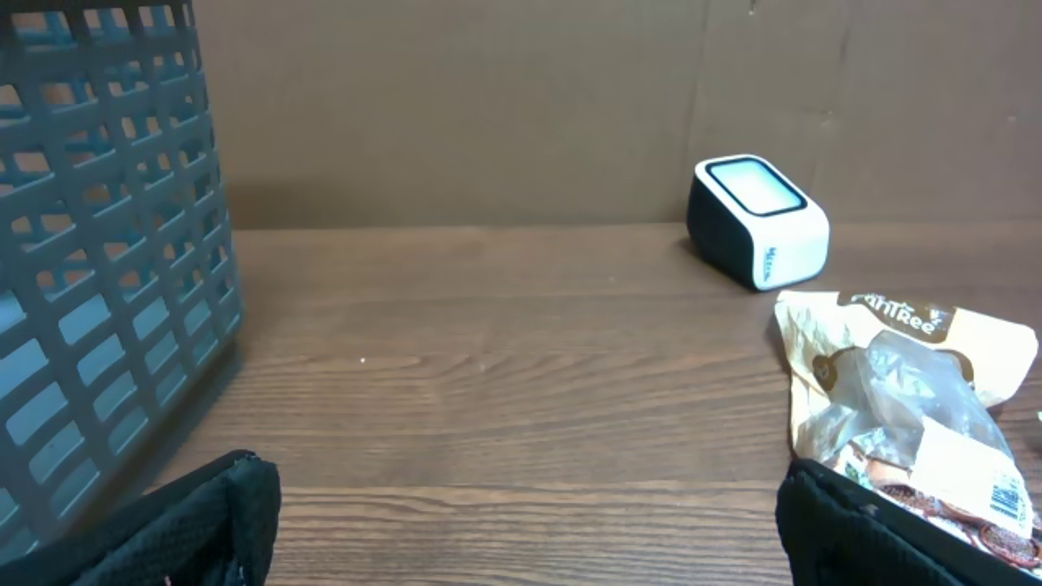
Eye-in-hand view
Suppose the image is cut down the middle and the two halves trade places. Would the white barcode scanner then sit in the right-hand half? no
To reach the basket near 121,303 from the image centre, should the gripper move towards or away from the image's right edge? away from
